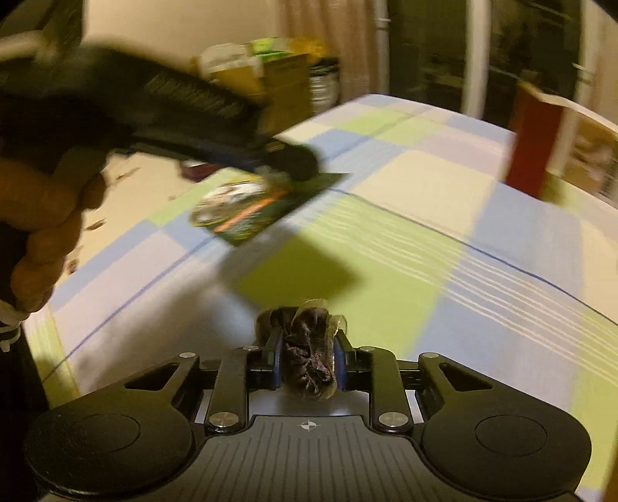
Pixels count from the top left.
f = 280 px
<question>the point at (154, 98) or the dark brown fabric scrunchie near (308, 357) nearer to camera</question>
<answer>The point at (154, 98).</answer>
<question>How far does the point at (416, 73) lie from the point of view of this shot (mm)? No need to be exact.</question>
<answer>1427mm.</answer>
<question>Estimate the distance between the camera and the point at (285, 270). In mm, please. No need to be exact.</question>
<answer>251mm.</answer>
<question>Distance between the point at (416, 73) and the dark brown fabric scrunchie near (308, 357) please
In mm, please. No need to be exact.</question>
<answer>1937mm.</answer>
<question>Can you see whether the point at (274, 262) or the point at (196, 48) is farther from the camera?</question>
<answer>The point at (196, 48).</answer>
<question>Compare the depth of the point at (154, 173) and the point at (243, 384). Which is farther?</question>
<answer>The point at (154, 173).</answer>
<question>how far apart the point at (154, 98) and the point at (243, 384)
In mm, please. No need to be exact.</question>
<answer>94mm.</answer>
